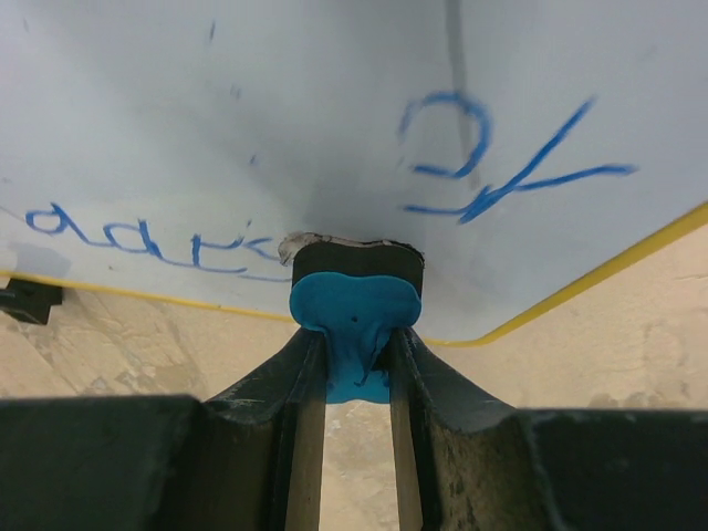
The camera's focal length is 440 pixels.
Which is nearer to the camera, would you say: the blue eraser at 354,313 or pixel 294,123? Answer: pixel 294,123
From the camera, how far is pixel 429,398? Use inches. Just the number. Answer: 3.3
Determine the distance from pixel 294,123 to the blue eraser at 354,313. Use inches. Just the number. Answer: 2.2
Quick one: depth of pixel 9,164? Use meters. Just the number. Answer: 0.109
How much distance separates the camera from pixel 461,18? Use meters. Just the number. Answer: 0.067
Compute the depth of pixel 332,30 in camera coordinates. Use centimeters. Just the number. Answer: 7.1
